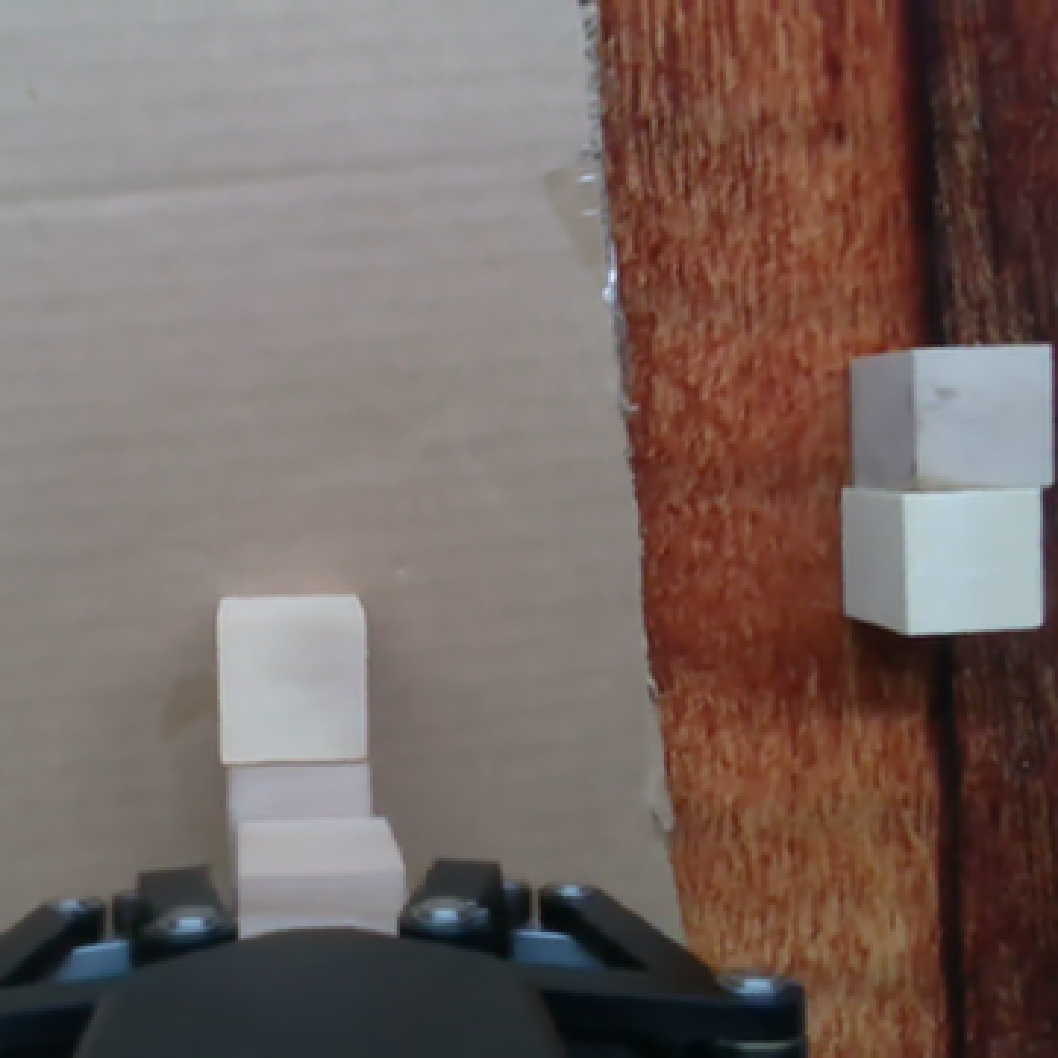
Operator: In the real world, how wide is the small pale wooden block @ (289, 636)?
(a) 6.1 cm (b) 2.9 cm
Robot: (b) 2.9 cm
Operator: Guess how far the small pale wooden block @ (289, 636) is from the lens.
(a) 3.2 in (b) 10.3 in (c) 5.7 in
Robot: (b) 10.3 in
